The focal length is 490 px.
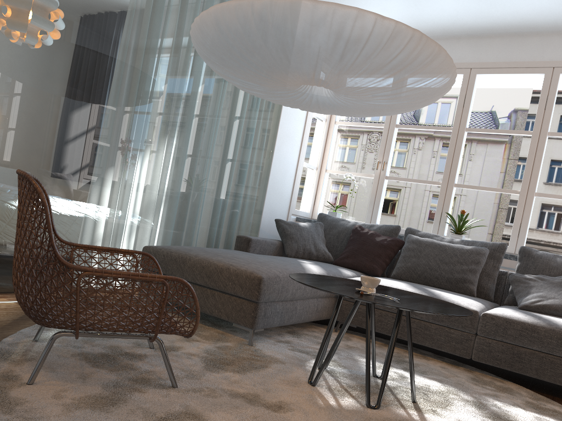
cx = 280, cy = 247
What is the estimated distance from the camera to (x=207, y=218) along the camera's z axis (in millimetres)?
3924

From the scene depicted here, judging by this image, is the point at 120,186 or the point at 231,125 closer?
the point at 120,186

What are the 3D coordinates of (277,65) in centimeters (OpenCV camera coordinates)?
(-2, -89, 237)

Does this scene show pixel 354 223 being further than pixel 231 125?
Yes

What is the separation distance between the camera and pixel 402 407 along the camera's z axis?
2.12 meters

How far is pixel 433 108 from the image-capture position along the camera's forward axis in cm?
6000

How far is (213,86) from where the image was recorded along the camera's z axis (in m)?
3.70

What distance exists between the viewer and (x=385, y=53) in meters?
2.16

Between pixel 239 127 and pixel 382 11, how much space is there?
177 centimetres

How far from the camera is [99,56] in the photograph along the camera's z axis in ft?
9.39

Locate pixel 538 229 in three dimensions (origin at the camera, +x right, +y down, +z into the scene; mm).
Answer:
(28192, -1926, 53213)

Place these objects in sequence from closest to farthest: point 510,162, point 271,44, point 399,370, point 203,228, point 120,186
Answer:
point 271,44 < point 399,370 < point 120,186 < point 203,228 < point 510,162

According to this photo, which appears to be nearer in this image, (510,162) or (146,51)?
(146,51)

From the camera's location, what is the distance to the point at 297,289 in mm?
2979

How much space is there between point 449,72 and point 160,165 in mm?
1982

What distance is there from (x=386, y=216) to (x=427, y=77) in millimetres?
62204

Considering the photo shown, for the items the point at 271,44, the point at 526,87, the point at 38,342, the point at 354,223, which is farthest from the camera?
the point at 526,87

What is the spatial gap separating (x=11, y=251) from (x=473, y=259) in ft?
10.3

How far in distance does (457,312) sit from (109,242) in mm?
2190

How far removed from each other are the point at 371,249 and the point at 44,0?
284cm

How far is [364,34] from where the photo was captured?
2.07 m

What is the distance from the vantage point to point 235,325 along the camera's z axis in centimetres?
276

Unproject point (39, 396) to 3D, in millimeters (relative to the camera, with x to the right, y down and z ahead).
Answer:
(-778, 482, 1562)
